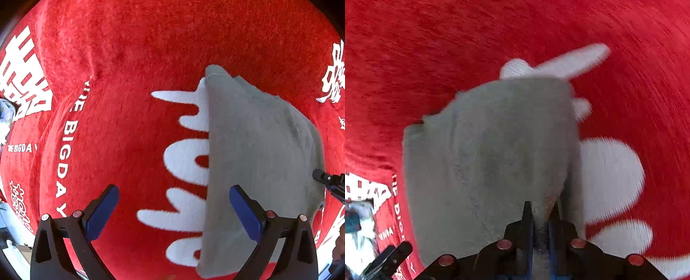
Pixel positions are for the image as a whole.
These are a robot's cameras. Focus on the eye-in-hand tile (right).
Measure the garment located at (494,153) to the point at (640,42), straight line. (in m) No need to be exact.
~0.16 metres
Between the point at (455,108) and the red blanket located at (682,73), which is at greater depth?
The point at (455,108)
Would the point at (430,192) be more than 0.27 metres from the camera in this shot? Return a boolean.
False
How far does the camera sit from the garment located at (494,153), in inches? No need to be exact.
~6 inches
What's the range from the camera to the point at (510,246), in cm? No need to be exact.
~8 centimetres
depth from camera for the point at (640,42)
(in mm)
~127 millimetres
